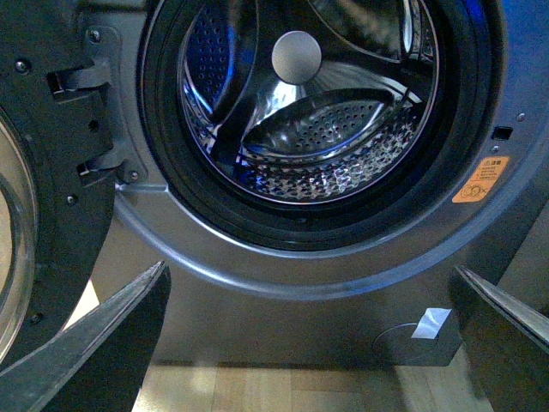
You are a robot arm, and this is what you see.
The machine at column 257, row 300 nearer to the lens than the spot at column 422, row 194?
No
